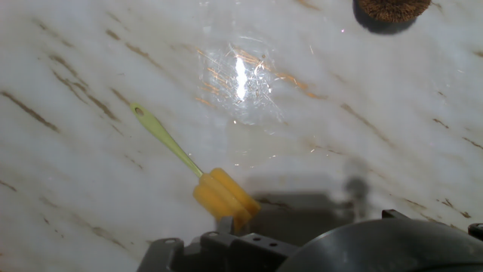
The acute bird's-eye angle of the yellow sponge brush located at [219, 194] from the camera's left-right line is 41 degrees.
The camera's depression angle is 88 degrees.
